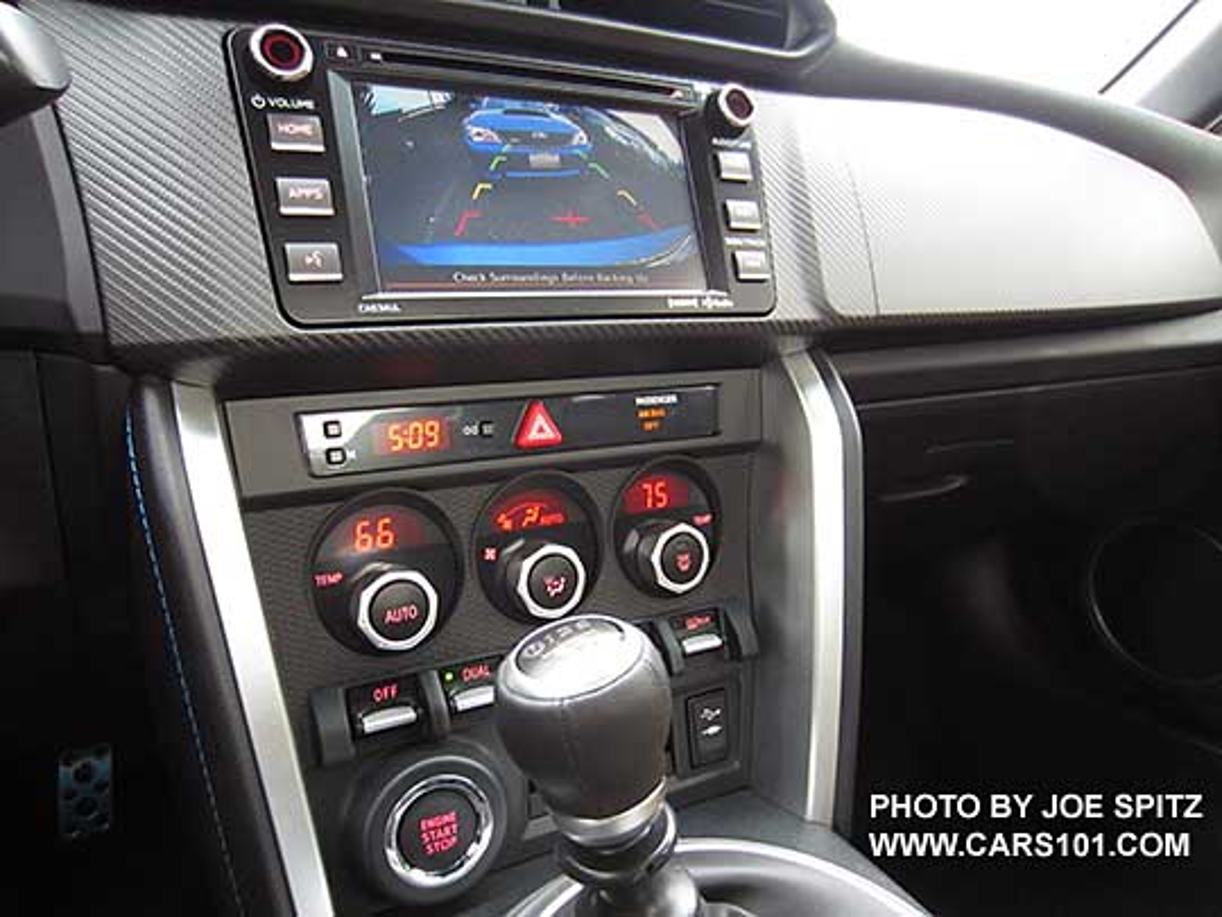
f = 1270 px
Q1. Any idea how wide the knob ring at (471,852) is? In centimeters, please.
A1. 4.8 cm

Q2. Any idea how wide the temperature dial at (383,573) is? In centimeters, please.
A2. 6.1 cm

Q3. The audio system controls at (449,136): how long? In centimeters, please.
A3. 20.3 cm

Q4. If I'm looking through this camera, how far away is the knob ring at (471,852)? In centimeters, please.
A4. 49.6 cm

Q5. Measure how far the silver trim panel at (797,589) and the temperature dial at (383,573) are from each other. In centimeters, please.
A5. 18.4 cm

